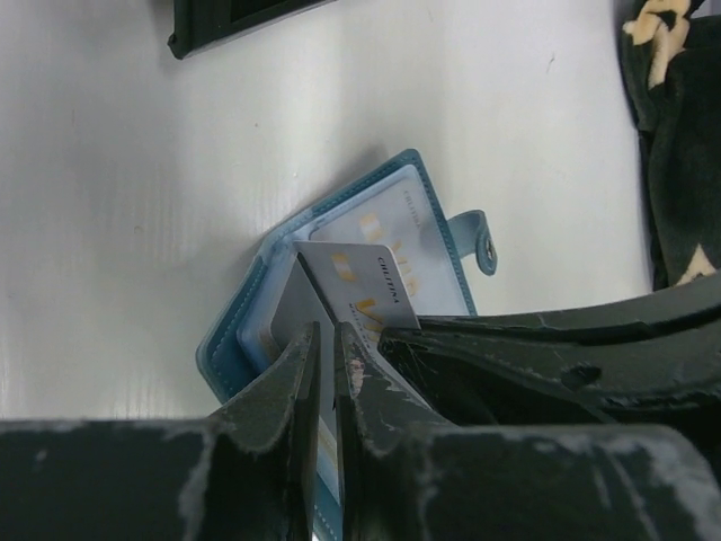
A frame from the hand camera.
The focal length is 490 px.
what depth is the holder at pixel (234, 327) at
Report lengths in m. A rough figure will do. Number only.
0.14
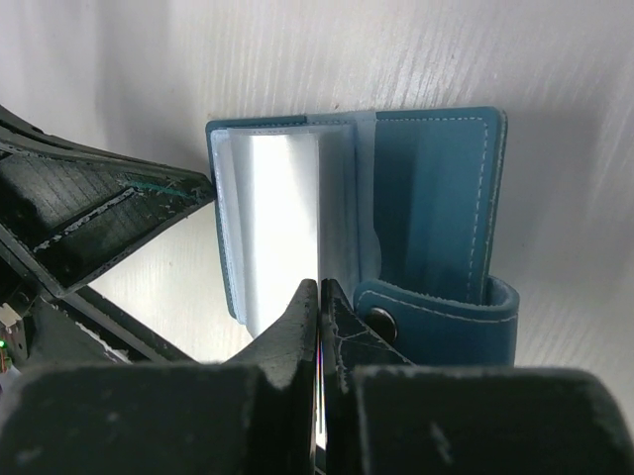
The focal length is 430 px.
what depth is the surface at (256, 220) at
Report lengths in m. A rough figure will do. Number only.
0.18
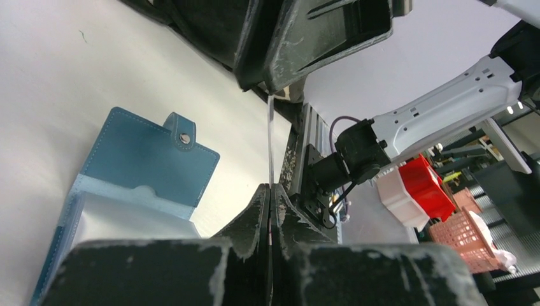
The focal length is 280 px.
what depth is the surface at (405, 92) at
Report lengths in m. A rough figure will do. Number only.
0.74
